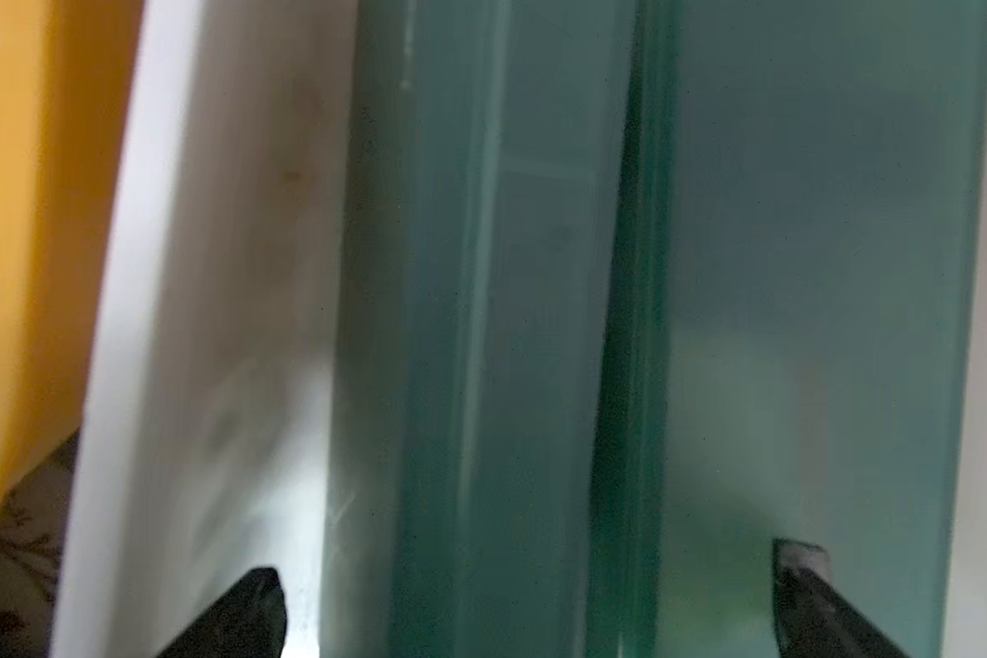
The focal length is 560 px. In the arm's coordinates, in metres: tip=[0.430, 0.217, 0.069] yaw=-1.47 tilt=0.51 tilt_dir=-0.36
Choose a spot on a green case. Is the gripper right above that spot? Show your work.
Green case: pixel (481, 230)
Where the gripper would land: (532, 604)
Offset right in the picture ≈ -0.012 m
Offset up in the picture ≈ 0.058 m
Picture right, in the arm's axes = (cos(yaw), sin(yaw)) = (cos(-1.47), sin(-1.47)) = (0.101, -0.995)
Picture up, in the arm's axes = (-sin(yaw), cos(yaw)) = (0.995, 0.101)
Move = offset right * picture right + offset up * picture up = -0.012 * (0.101, -0.995) + 0.058 * (0.995, 0.101) = (0.056, 0.018) m
New position = tip + move = (0.430, 0.217) + (0.056, 0.018) = (0.486, 0.235) m
Length of the move = sqrt(0.056^2 + 0.018^2) = 0.059 m
Lined up (within 0.02 m)? 0.059 >= 0.02, so no
